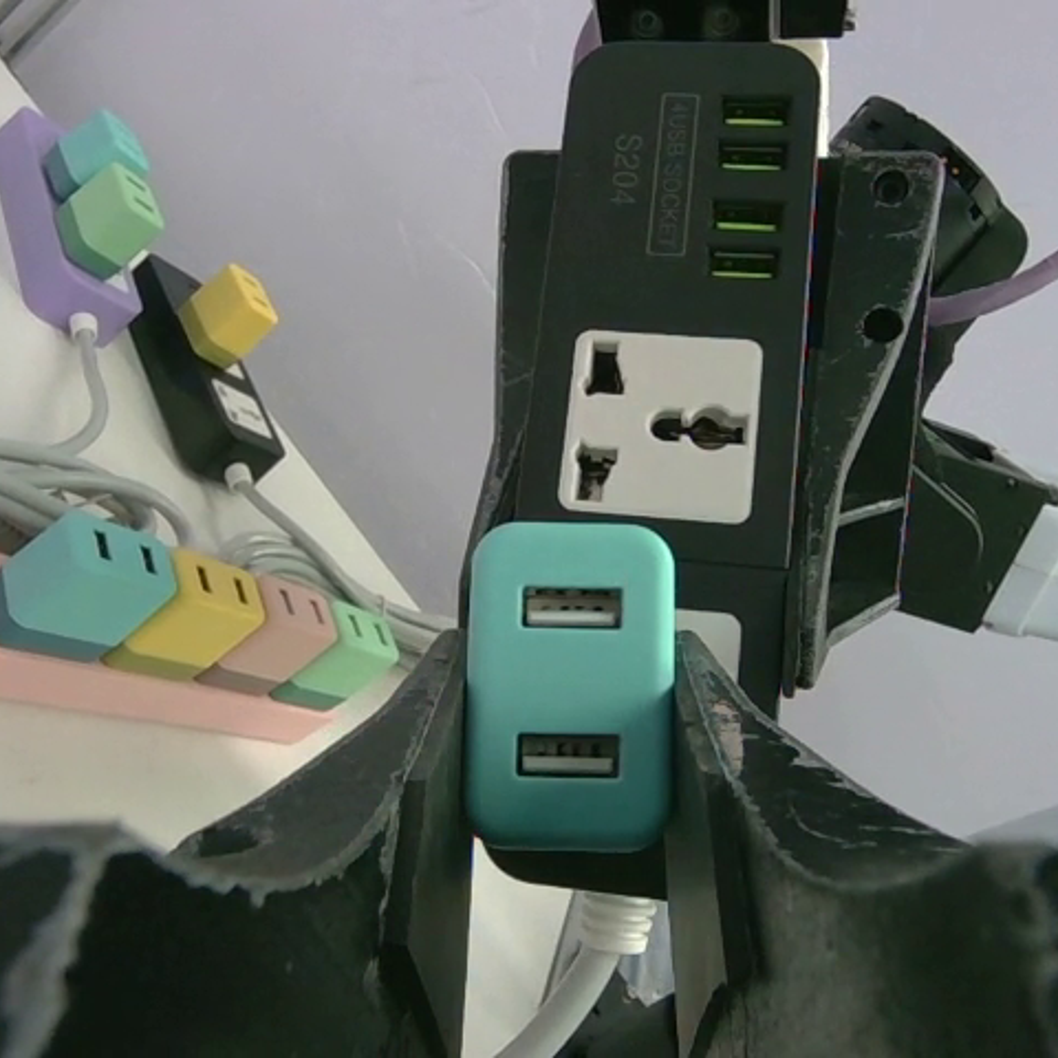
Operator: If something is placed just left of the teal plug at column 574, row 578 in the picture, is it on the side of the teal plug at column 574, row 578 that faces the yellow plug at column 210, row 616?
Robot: yes
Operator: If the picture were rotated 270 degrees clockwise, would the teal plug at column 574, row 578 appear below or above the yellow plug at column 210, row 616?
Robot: above
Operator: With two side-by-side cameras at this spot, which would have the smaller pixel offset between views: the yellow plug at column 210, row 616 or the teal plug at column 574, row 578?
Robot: the yellow plug
